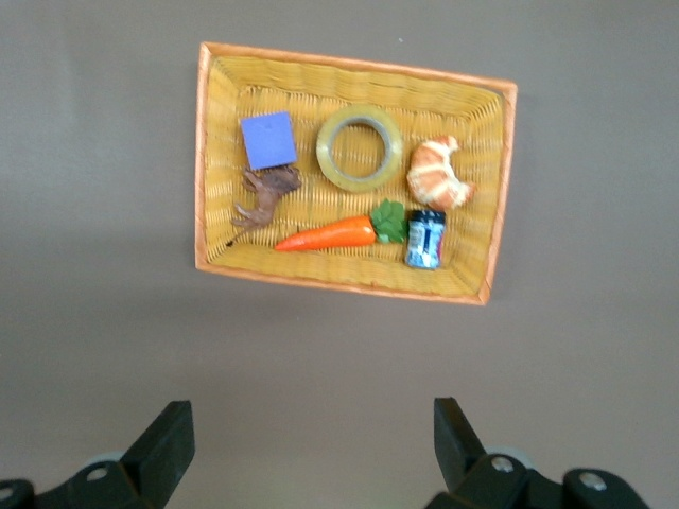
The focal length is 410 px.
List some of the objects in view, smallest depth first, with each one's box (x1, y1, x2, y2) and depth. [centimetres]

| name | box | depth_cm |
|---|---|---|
| blue square block | [241, 111, 297, 170] | 51.0 |
| tape roll | [316, 105, 403, 193] | 52.6 |
| yellow wicker basket | [195, 42, 517, 304] | 53.4 |
| toy croissant | [407, 136, 475, 211] | 53.7 |
| small blue jar | [405, 210, 446, 269] | 54.8 |
| orange toy carrot | [275, 199, 405, 251] | 55.2 |

